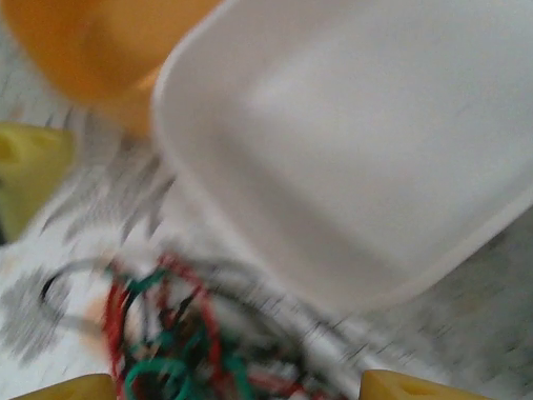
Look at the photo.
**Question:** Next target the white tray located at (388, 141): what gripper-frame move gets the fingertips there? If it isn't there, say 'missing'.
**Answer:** To get to the white tray located at (388, 141): 8.8 cm to the right, 2.2 cm up and 16.2 cm forward.

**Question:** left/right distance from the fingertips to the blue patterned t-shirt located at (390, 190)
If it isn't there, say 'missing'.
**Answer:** missing

